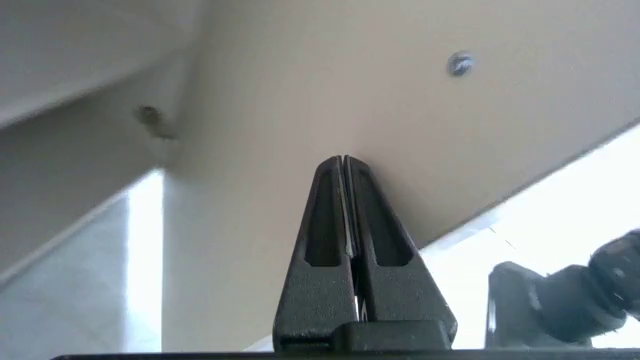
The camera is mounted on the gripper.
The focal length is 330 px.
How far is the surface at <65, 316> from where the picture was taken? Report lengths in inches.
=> 20.5 in
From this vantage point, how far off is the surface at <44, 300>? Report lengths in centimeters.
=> 51.8 cm
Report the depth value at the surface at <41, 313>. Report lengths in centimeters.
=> 50.7 cm
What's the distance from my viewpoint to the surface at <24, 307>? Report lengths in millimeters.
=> 501 mm
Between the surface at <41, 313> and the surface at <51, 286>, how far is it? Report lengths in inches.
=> 1.7 in
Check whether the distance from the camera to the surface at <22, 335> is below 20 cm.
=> no
